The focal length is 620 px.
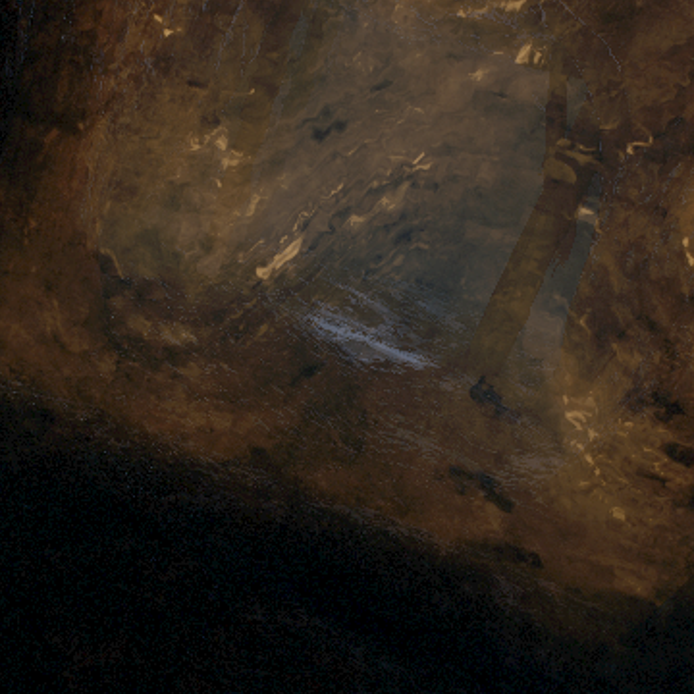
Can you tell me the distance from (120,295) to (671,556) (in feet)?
17.9

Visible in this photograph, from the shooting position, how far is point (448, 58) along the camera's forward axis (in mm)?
11570

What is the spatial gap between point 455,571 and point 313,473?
1251mm

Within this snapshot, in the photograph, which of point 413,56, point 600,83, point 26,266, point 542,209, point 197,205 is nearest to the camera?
point 26,266

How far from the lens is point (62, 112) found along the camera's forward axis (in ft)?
13.0

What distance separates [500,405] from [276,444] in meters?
3.90

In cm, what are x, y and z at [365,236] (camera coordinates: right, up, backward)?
(32, 234, -1299)

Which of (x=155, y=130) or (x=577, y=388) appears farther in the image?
(x=577, y=388)

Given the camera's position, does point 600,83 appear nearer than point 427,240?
Yes

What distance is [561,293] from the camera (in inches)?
522

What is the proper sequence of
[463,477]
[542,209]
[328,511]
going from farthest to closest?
[542,209]
[463,477]
[328,511]

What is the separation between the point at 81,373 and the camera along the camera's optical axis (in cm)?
453

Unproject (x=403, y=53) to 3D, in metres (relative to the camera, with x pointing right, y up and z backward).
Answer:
(1.07, 5.85, -12.20)

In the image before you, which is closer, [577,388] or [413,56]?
[577,388]

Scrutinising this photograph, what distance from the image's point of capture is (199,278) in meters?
8.24

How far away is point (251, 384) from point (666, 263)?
3.93 metres

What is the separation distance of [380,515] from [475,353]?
5035 millimetres

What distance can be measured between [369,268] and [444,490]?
853 centimetres

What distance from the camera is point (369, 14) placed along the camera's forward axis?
10.8m

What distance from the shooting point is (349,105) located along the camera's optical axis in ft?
41.6

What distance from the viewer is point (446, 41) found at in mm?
11382

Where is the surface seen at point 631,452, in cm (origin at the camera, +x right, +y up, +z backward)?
(211, -79, -490)

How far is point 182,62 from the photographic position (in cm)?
635
